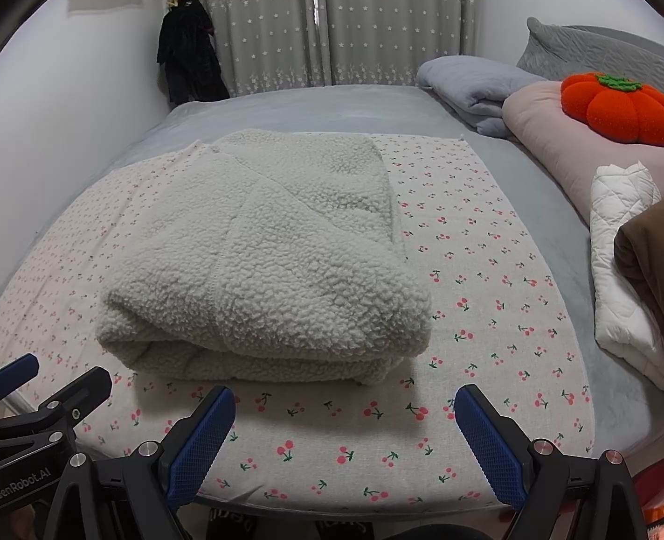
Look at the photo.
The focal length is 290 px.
Checking: how far is point (250,531) from my camera right now? (Unit: cm)
about 39.6 cm

depth from camera for point (286,77)
(Unit: cm)
about 193.4 cm

Check: point (172,192) nearer than 50 cm to camera?
yes

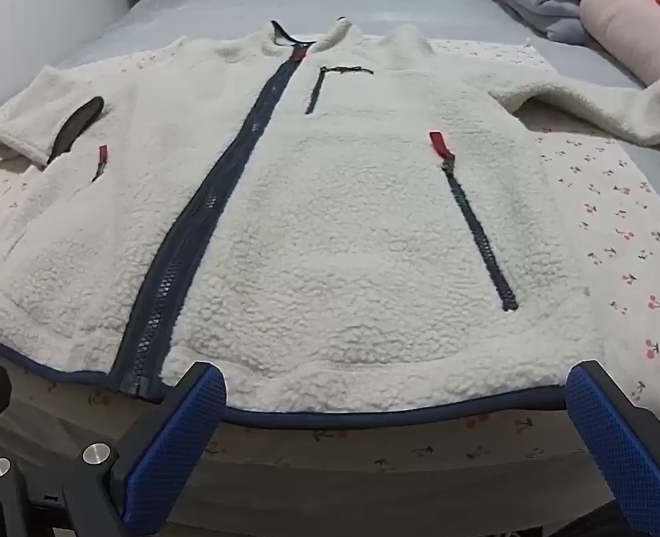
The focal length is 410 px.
Checking: how far is point (648,400) from my camera right now? (Unit: cm)
about 19.9 cm

depth from camera for point (644,479)
(Unit: cm)
about 5.6 cm

Check: point (572,69) nearer than 80 cm to camera?
yes

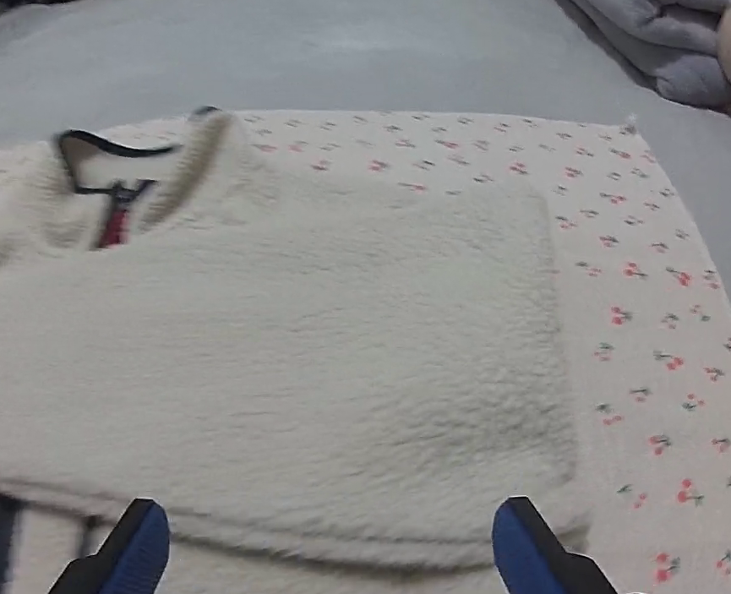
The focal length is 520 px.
Checking: how far is point (384,69) from my camera right now? (Unit: cm)
about 52.9 cm

depth from camera for point (215,383)
(Unit: cm)
about 22.9 cm

Check: point (617,59) nearer than 90 cm to camera?
yes

